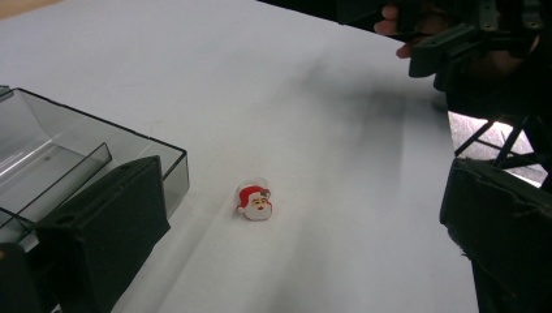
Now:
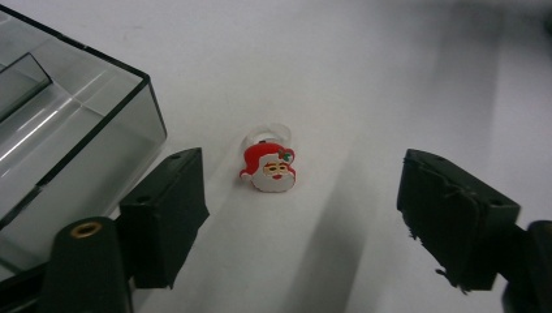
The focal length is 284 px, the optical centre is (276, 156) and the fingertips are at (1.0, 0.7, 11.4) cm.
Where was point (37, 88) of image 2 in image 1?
[99, 164]
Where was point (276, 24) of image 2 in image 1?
[253, 113]
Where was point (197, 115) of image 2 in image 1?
[204, 176]
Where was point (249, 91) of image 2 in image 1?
[238, 158]
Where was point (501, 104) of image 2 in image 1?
[407, 159]
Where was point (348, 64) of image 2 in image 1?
[302, 136]
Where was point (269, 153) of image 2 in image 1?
[254, 192]
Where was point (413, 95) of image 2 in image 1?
[347, 154]
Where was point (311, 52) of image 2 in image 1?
[278, 130]
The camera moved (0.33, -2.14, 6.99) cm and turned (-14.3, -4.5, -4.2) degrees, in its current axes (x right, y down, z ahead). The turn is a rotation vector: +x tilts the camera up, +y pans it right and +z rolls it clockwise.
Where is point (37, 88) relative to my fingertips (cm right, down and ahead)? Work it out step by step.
In image 1: (99, 164)
Lens distortion: small
Without the rotation = (99, 164) rotated by (14.3, 4.5, 4.2) degrees = (126, 81)
Shift in x = 126 − 37 = 89 px
Pixels from centre = 126 − 276 = -150 px
Depth = (focal length × move right − pixels from centre × move ahead) ÷ shift = (284 × 0.33 − (-150) × 6.99) ÷ 89 = (93.72 − (-1048.5)) ÷ 89 = 1142.22 ÷ 89 = 12.8 cm
Right of the camera = (x − centre x) × depth ÷ focal length = (37 − 276) × 12.8 ÷ 284 = -10.8 cm
Down from the camera = (y − centre y) × depth ÷ focal length = (88 − 156) × 12.8 ÷ 284 = -3.1 cm
Offset = (right, down, depth) − fingertips = (-10.8, -3.1, 12.8) − (1.0, 0.7, 11.4) = (-11.8, -3.8, 1.4) cm
Between the fingers? no
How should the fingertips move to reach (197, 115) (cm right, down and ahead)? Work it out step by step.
In image 1: (204, 176)
Lens distortion: small
Without the rotation = (204, 176) rotated by (14.3, 4.5, 4.2) degrees = (228, 100)
Shift in x = 228 − 197 = 31 px
Pixels from centre = 228 − 276 = -48 px
Depth = (focal length × move right − pixels from centre × move ahead) ÷ shift = (284 × 0.33 − (-48) × 6.99) ÷ 31 = (93.72 − (-335.52)) ÷ 31 = 429.24 ÷ 31 = 13.8 cm
Right of the camera = (x − centre x) × depth ÷ focal length = (197 − 276) × 13.8 ÷ 284 = -3.8 cm
Down from the camera = (y − centre y) × depth ÷ focal length = (115 − 156) × 13.8 ÷ 284 = -2.0 cm
Offset = (right, down, depth) − fingertips = (-3.8, -2.0, 13.8) − (1.0, 0.7, 11.4) = (-4.8, -2.7, 2.4) cm
Between the fingers? no
